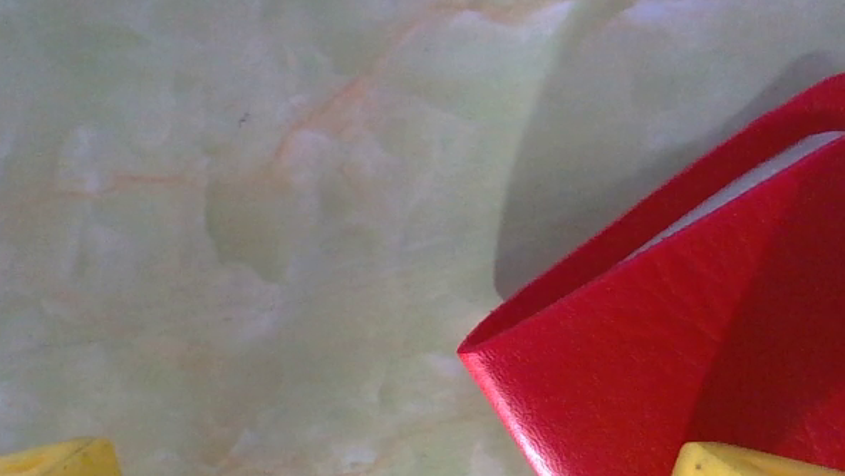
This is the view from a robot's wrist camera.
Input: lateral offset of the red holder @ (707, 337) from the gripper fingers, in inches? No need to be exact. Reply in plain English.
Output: The side-to-side move that centers the gripper on the red holder @ (707, 337) is 2 inches to the right.
